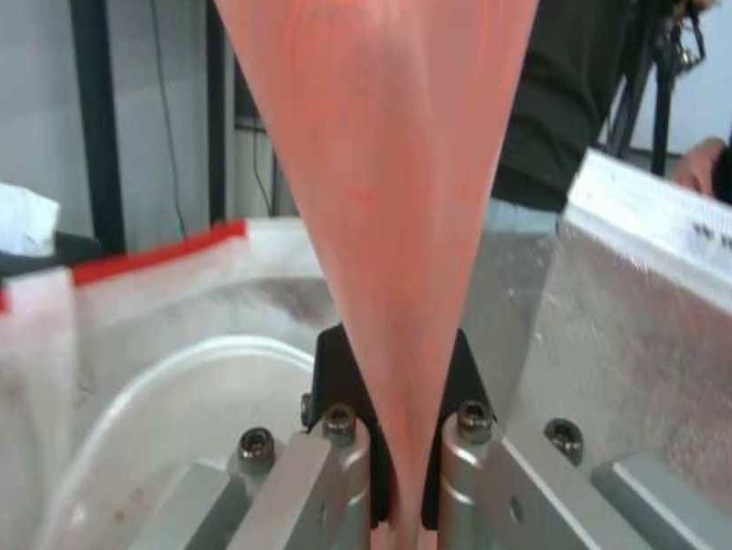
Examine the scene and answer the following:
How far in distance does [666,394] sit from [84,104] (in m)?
0.84

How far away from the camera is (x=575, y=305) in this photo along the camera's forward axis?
0.872 feet

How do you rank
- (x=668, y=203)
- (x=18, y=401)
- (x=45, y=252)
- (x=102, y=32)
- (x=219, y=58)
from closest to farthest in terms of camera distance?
(x=18, y=401), (x=668, y=203), (x=45, y=252), (x=102, y=32), (x=219, y=58)

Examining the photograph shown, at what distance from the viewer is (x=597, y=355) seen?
25.7 centimetres

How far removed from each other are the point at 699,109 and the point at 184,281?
3.28 metres

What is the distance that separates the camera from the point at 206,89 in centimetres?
121.4

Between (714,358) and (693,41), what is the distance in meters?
1.24

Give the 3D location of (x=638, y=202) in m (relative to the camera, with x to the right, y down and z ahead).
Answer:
(0.151, -0.030, 0.245)

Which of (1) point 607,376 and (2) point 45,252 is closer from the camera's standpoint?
(1) point 607,376

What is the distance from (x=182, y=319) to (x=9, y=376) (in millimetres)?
77

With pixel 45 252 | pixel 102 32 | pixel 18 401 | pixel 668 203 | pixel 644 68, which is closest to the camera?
pixel 18 401

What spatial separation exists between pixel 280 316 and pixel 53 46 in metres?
0.73

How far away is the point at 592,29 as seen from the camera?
0.83 meters

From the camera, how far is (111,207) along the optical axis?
30.38 inches

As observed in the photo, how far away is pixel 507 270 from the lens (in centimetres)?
28.4

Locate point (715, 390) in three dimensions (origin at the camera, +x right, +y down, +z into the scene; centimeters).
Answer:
(16.4, 4.1, 20.7)

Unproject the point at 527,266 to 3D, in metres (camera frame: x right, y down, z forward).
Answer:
(0.103, -0.004, 0.282)

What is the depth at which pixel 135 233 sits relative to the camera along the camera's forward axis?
99.4 centimetres

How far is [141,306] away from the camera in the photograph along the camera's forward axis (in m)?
0.22

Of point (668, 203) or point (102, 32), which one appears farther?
point (102, 32)

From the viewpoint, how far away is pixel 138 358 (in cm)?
22.0

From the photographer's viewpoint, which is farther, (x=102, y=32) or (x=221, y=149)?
(x=221, y=149)

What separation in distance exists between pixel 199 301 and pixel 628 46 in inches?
40.64
